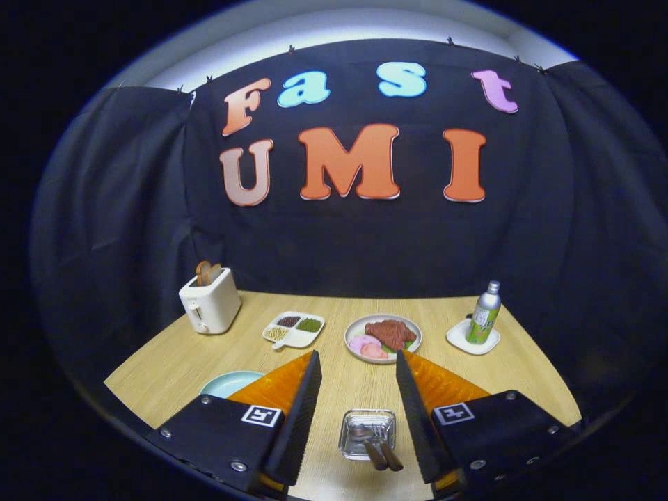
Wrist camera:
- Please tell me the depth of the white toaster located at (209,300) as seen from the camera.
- Approximately 57.7 cm.
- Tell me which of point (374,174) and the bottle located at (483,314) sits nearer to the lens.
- The bottle located at (483,314).
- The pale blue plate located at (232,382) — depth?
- Approximately 39.5 cm.
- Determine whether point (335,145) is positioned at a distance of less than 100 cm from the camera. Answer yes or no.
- Yes.
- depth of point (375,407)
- Approximately 33.1 cm.
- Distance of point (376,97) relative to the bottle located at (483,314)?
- Approximately 87.1 cm.
